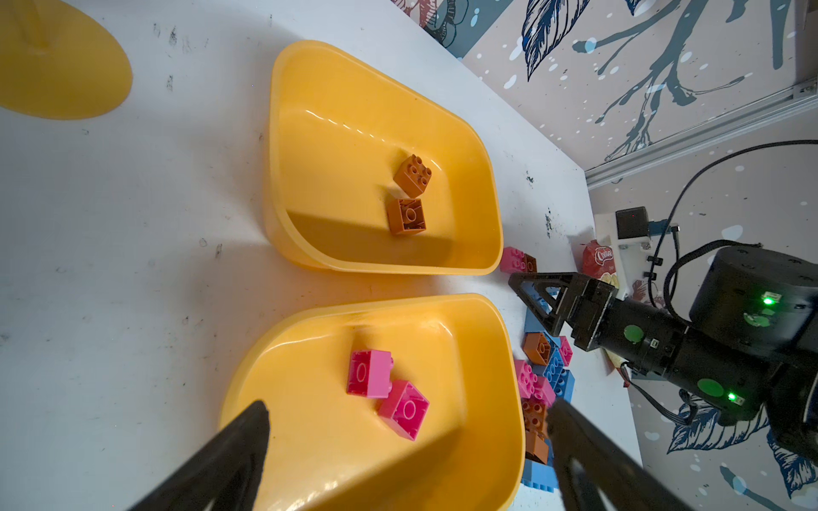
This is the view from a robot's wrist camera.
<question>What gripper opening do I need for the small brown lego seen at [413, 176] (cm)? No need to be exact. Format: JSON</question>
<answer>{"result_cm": 4}</answer>
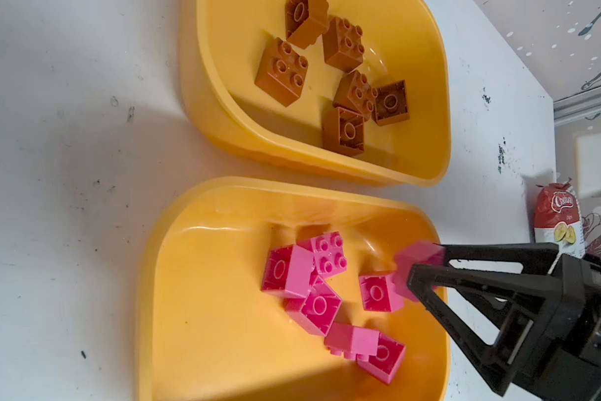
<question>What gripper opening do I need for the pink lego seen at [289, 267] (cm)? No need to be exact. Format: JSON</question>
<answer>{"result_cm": 4}</answer>
